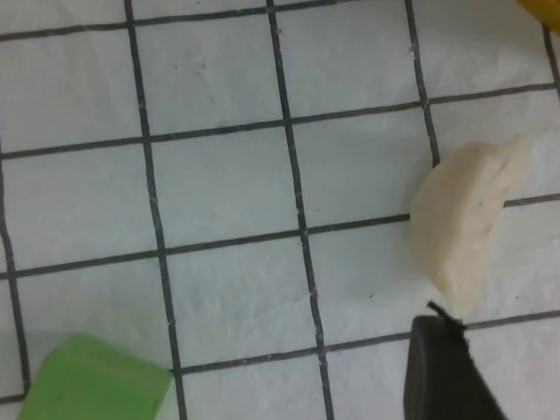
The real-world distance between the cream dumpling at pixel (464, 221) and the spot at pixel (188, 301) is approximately 0.09 metres.
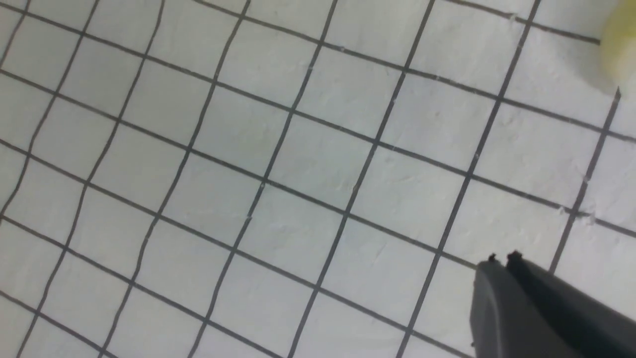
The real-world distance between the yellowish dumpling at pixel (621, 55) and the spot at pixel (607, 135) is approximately 0.04 metres.
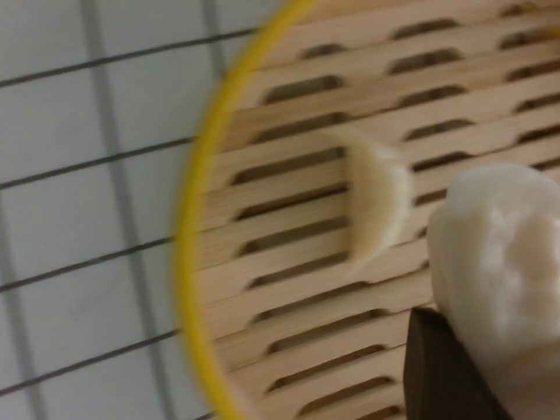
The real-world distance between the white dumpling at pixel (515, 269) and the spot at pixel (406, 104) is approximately 0.14 metres.
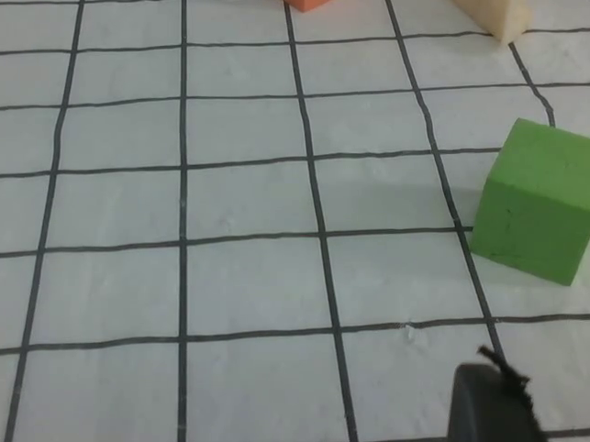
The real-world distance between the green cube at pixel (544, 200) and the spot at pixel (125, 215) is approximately 0.14 metres.
